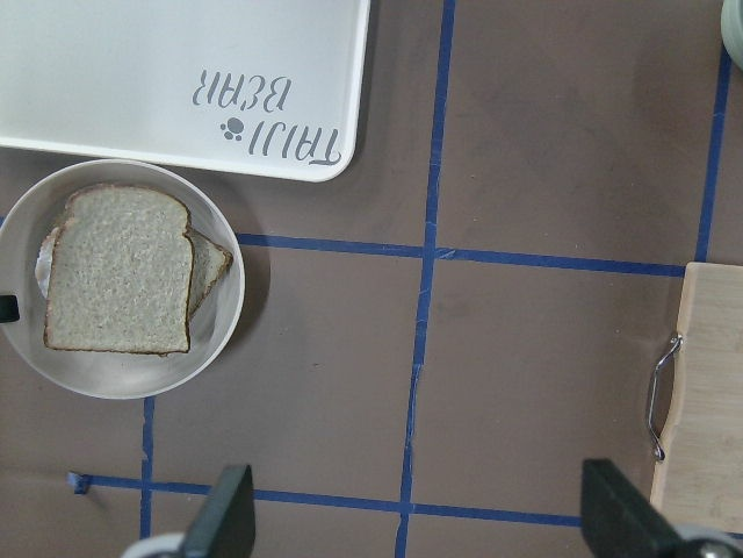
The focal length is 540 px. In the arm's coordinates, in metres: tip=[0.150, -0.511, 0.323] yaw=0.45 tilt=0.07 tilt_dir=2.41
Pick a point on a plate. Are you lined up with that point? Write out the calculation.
Plate: pixel (219, 326)
Spot straight below the gripper: (398, 327)
Offset right in the picture ~ -0.158 m
Offset up in the picture ~ 0.005 m
Picture right, in the arm's axes = (cos(yaw), sin(yaw)) = (cos(0.45), sin(0.45)) = (0.900, 0.435)
Picture up, in the arm's axes = (-sin(yaw), cos(yaw)) = (-0.435, 0.900)
Move = offset right * picture right + offset up * picture up = -0.158 * (0.900, 0.435) + 0.005 * (-0.435, 0.900) = (-0.144, -0.064) m
Target = tip + move = (0.150, -0.511) + (-0.144, -0.064) = (0.006, -0.575) m
Distance to move = sqrt((-0.144)**2 + (-0.064)**2) = 0.158 m
Lined up (within 0.02 m)? 0.158 >= 0.02, so no
